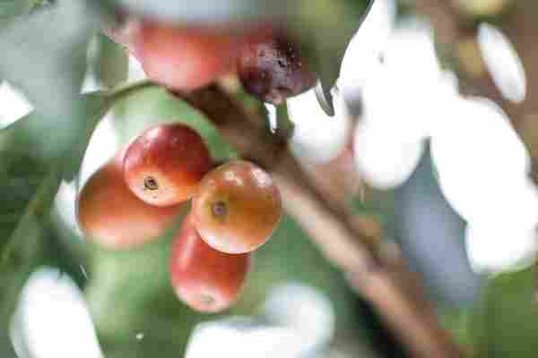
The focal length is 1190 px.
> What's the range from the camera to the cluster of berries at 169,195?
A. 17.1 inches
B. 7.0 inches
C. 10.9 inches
B
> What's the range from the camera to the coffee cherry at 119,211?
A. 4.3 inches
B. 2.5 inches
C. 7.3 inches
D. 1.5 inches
C
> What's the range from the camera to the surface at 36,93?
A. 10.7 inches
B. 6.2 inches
B
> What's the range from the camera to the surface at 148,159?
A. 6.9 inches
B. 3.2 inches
A
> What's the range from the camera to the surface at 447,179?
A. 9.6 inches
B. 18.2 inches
A
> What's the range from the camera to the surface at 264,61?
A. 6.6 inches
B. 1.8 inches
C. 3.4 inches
A
